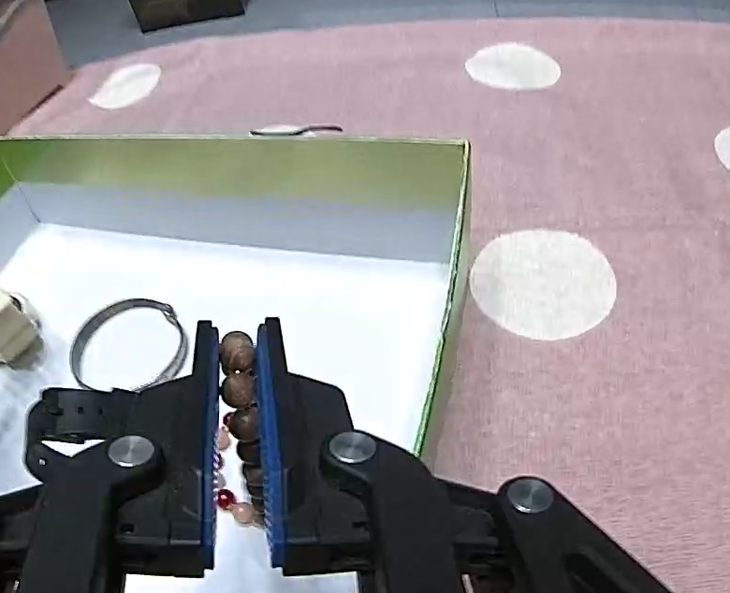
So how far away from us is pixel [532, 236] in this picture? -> The camera is 0.289 m from pixel [532, 236].
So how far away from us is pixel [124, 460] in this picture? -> The camera is 0.077 m from pixel [124, 460].
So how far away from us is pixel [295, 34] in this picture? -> The camera is 0.454 m from pixel [295, 34].
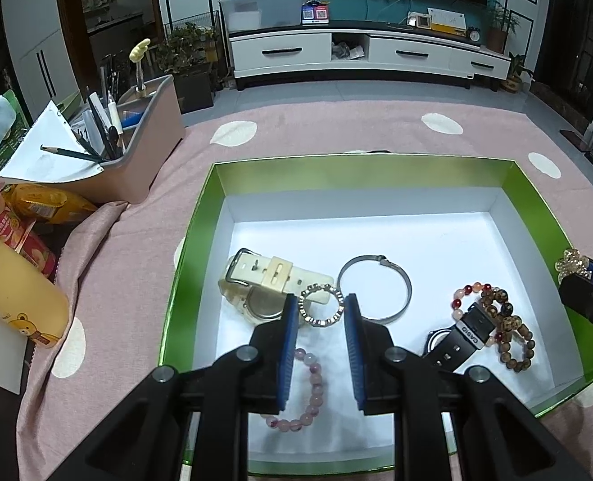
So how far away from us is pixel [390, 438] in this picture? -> The camera is 0.139 m from pixel [390, 438].
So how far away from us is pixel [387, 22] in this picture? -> The camera is 1.411 m from pixel [387, 22].
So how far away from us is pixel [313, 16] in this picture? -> The camera is 1.262 m from pixel [313, 16].
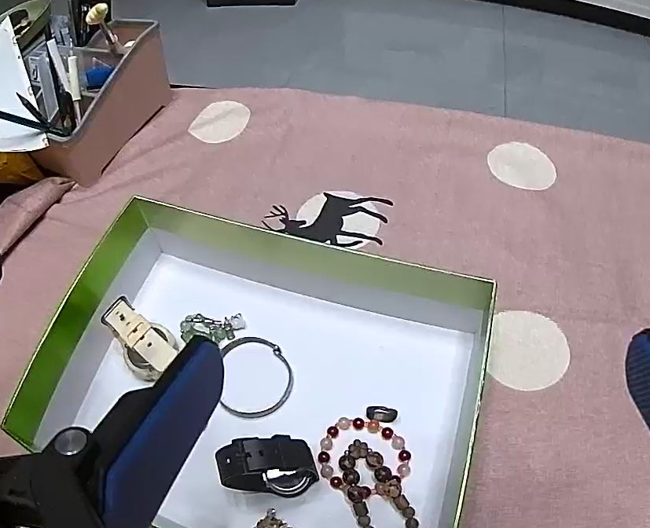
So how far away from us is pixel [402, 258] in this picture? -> The camera is 0.399 m from pixel [402, 258].
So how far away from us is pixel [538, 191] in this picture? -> The camera is 0.428 m from pixel [538, 191].
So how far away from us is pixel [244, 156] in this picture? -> The camera is 0.479 m from pixel [244, 156].
